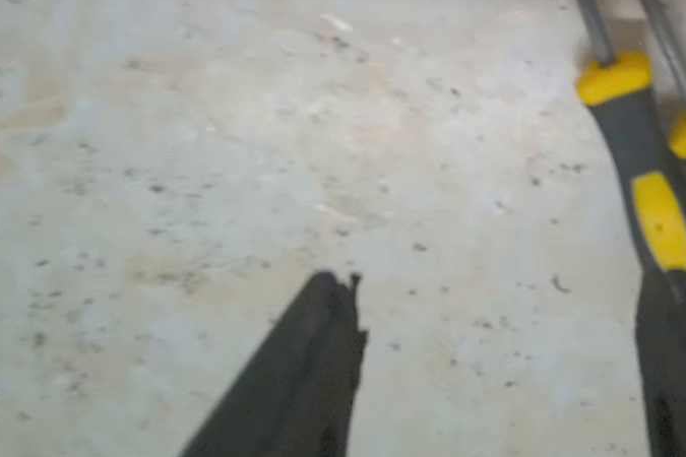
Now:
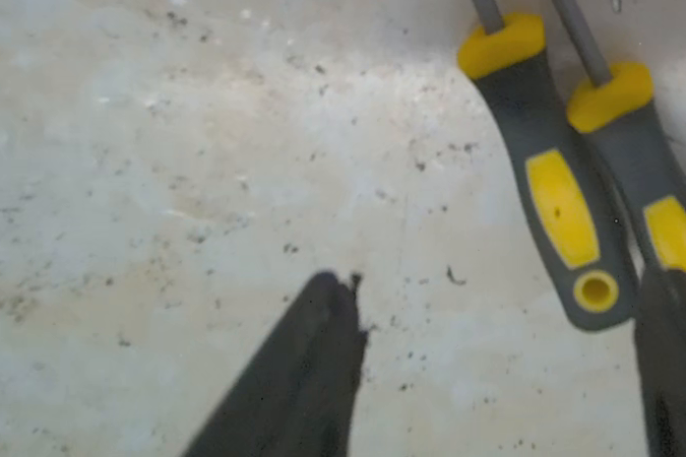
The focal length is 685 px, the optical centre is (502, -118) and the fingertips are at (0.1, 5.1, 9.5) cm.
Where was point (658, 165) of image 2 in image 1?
out of view
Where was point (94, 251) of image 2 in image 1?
[255, 237]
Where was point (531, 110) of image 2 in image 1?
[636, 137]
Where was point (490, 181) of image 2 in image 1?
[597, 199]
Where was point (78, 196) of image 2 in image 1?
[248, 188]
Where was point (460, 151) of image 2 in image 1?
[570, 171]
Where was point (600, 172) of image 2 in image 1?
out of view
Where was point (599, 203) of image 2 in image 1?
out of view
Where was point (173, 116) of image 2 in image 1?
[330, 124]
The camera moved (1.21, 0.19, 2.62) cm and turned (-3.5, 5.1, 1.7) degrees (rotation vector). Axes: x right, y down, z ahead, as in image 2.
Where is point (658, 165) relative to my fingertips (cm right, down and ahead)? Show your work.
Same point in image 1: out of view, so can't triangulate
Depth ≈ 12.9 cm
Right of the camera ≈ 2.9 cm
Down from the camera ≈ 5.0 cm
Offset = (right, down, depth) - fingertips = (2.9, 5.0, 12.9) - (0.1, 5.1, 9.5) = (2.8, -0.1, 3.4) cm
Between the fingers? no
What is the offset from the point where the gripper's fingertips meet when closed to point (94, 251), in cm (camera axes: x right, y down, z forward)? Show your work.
Same point in image 1: (255, 237)
Lens distortion: small
Without the rotation = (255, 237) rotated by (3.5, -5.1, -1.7) degrees = (203, 205)
Disparity in x = 203 - 94 = 109 px
Pixels from centre = 203 - 502 = -299 px
Depth = (focal length · move right - pixels from centre · move ahead) / disparity = (685 · 1.21 - (-299) · 2.62) / 109 = (828.85 - (-783.38)) / 109 = 1612.23 / 109 = 14.8 cm
Right of the camera ≈ -8.8 cm
Down from the camera ≈ 7.4 cm
Offset = (right, down, depth) - fingertips = (-8.8, 7.4, 14.8) - (0.1, 5.1, 9.5) = (-8.9, 2.3, 5.3) cm
Between the fingers? no
